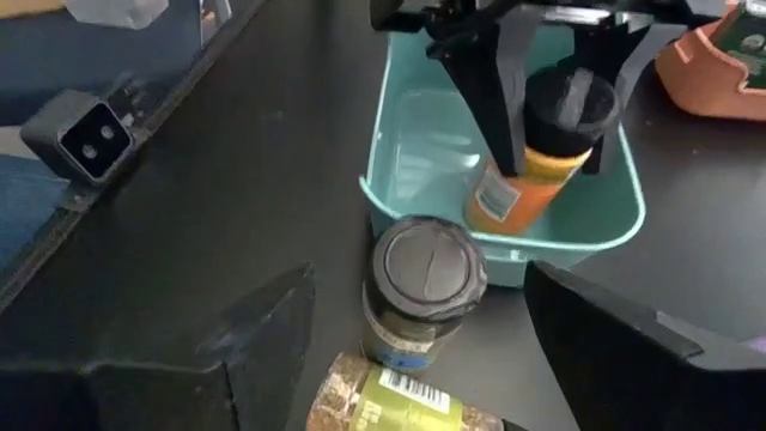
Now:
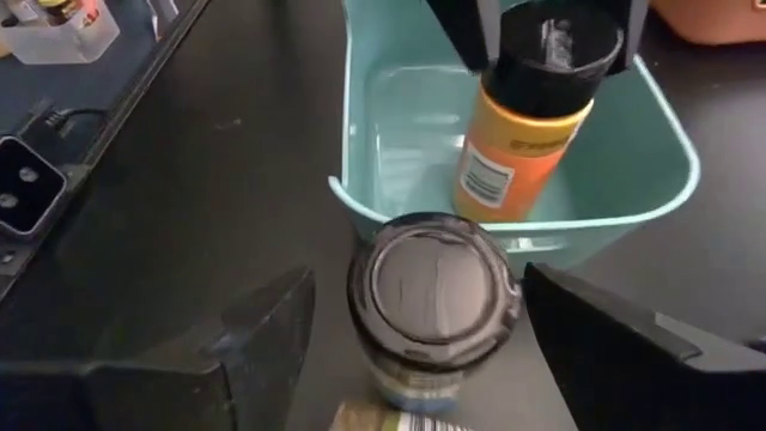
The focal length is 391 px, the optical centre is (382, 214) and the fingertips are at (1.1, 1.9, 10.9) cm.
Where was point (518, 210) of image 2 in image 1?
[518, 226]
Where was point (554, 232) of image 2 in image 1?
[534, 249]
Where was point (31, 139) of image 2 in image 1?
[113, 104]
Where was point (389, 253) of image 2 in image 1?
[399, 241]
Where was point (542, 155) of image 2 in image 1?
[544, 185]
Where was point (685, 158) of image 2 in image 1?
[636, 204]
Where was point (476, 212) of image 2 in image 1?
[484, 223]
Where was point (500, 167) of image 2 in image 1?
[511, 189]
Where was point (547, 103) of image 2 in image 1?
[555, 146]
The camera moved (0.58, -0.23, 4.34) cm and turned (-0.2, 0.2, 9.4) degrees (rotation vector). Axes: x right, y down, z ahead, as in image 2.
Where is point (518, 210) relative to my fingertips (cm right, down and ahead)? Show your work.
Match in image 1: (518, 226)
Lens distortion: small
Corrected for the turn = (518, 226) rotated by (0.2, -0.2, -9.4) degrees = (516, 202)
Disparity in y = 202 - 210 = -8 px, too small to triangulate
Estimated depth ≈ 20.0 cm
Right of the camera = (x - centre x) * depth / focal length = (518 - 382) * 20.0 / 391 = 7.0 cm
Down from the camera = (y - centre y) * depth / focal length = (210 - 214) * 20.0 / 391 = -0.2 cm
Offset = (right, down, depth) - fingertips = (7.0, -0.2, 20.0) - (1.1, 1.9, 10.9) = (5.9, -2.1, 9.1) cm
If I closed now, would that point be between the fingertips? no
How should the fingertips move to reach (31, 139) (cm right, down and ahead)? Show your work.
Match in image 1: (113, 104)
Lens distortion: small
Corrected for the turn = (113, 104) rotated by (0.2, -0.2, -9.4) degrees = (96, 148)
Disparity in x = 96 - 31 = 65 px
Pixels from centre = 96 - 382 = -286 px
Depth = (focal length * move right - pixels from centre * move ahead) / disparity = (391 * 0.58 - (-286) * 4.34) / 65 = (226.78 - (-1241.24)) / 65 = 1468.02 / 65 = 22.6 cm
Right of the camera ≈ -20.5 cm
Down from the camera ≈ -4.4 cm
Offset = (right, down, depth) - fingertips = (-20.5, -4.4, 22.6) - (1.1, 1.9, 10.9) = (-21.6, -6.3, 11.7) cm
If I closed now, would that point be between the fingertips? no
